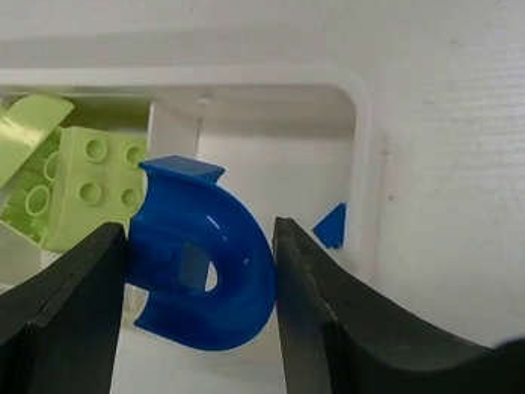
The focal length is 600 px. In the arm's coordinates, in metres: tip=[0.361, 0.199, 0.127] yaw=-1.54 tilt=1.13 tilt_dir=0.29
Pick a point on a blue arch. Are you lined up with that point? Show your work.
Blue arch: at (204, 272)
Going straight down, the gripper lands at: (199, 234)
Gap right in the picture ≈ -0.005 m
Gap up in the picture ≈ -0.010 m
Picture right, in the arm's axes = (cos(yaw), sin(yaw)) = (cos(-1.54), sin(-1.54)) = (0.031, -1.000)
Picture up, in the arm's axes = (-sin(yaw), cos(yaw)) = (1.000, 0.031)
Move = gap right × picture right + gap up × picture up = -0.005 × (0.031, -1.000) + (-0.010) × (1.000, 0.031) = (-0.010, 0.005) m
New position = tip + move = (0.361, 0.199) + (-0.010, 0.005) = (0.351, 0.204) m
Distance to move = √((-0.010)² + 0.005²) = 0.011 m
Lined up (within 0.02 m)? 0.011 < 0.02, so yes
